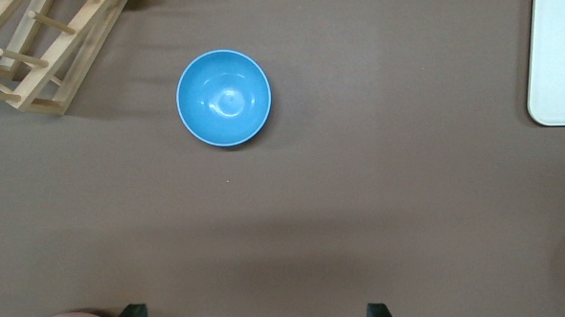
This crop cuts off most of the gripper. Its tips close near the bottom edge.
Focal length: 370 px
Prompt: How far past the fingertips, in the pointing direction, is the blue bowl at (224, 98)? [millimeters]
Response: 407 mm

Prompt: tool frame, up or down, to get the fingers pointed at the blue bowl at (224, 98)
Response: up

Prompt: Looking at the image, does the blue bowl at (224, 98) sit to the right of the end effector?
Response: no

